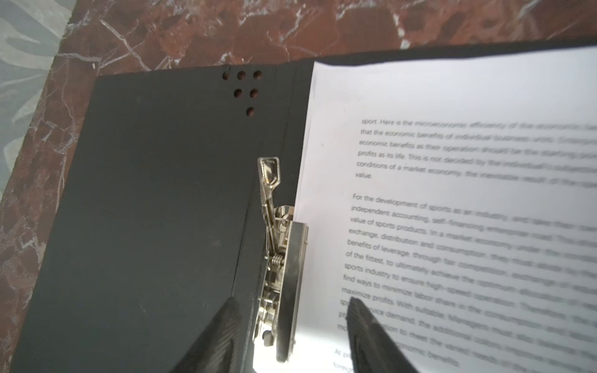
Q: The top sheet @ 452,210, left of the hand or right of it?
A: Right.
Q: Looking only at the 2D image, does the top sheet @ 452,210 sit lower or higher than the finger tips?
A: The top sheet @ 452,210 is higher in the 2D image.
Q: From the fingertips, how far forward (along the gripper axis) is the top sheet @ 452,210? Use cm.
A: 3.4 centimetres more.
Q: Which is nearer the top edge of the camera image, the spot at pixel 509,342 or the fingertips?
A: The fingertips are closer to the top edge than the spot at pixel 509,342.
